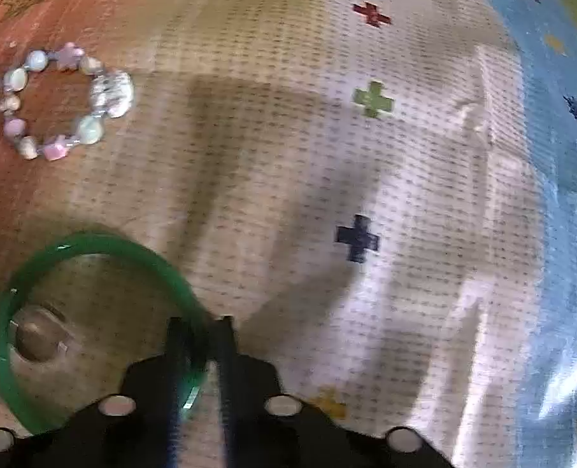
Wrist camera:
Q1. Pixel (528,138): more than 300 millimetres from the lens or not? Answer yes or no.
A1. No.

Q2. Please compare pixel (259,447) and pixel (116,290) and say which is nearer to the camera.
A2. pixel (259,447)

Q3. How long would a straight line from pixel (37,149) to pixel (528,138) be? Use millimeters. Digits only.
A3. 218

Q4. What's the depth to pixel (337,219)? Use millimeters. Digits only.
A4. 134

